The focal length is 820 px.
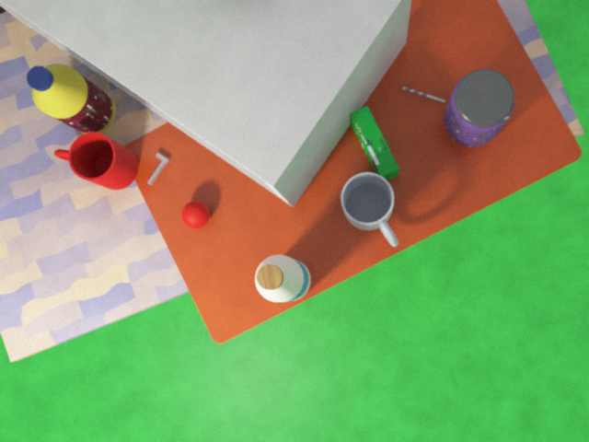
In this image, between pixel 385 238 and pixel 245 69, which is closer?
pixel 245 69

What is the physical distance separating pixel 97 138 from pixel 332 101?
0.367 meters

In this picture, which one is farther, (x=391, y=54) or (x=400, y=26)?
(x=391, y=54)

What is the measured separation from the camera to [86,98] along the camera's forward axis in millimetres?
1100

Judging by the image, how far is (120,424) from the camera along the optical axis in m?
1.863

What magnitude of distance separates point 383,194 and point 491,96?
220 mm

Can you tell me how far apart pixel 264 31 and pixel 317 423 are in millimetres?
1088

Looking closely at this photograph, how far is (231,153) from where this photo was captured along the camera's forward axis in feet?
3.148

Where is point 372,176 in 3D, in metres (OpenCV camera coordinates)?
(0.104, -0.060, 1.094)

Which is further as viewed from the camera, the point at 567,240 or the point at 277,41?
the point at 567,240

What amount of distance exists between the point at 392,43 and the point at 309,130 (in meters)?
0.217

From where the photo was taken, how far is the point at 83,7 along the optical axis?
0.993 meters

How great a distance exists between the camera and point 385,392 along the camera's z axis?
1.812 meters

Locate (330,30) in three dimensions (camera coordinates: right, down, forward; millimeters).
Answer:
(43, -223, 960)

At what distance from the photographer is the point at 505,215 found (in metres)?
1.819

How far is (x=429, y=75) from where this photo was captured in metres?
1.180

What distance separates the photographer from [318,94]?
3.134ft
